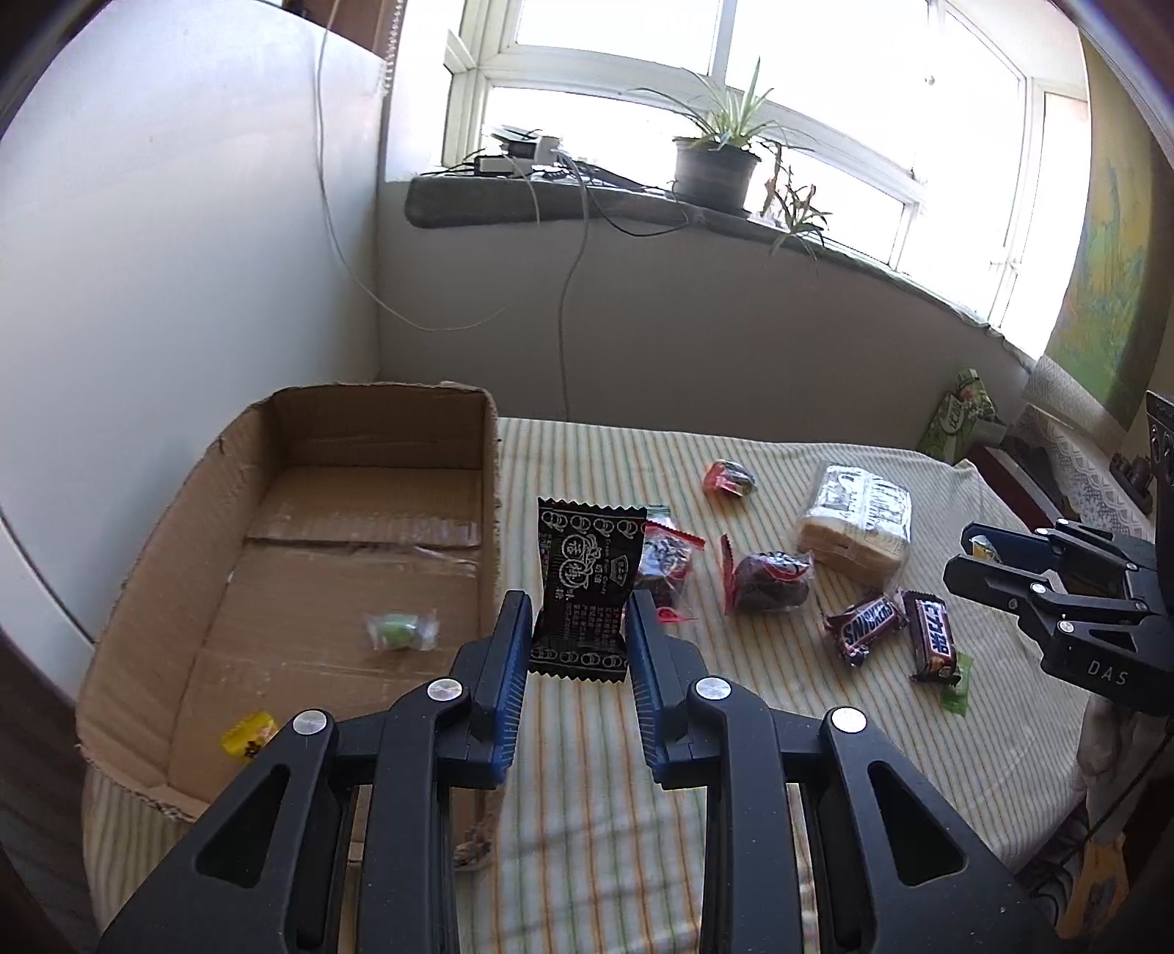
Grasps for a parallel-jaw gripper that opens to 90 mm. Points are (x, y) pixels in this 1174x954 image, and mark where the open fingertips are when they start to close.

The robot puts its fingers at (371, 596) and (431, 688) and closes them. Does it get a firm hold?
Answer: Yes

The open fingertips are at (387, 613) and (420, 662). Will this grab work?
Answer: Yes

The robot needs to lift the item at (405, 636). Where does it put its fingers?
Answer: [[387, 608], [423, 666]]

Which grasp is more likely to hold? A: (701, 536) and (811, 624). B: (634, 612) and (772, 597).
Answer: A

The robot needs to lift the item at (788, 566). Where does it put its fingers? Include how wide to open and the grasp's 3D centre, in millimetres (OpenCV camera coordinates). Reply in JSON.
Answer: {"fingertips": [[709, 577], [805, 607]], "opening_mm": 65, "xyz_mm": [107, 62, 247]}

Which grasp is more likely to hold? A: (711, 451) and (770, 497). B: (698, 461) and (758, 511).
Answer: B

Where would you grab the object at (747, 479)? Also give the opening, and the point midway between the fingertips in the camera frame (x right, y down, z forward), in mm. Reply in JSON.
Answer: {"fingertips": [[694, 471], [764, 503]], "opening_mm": 60, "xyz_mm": [116, 0, 334]}

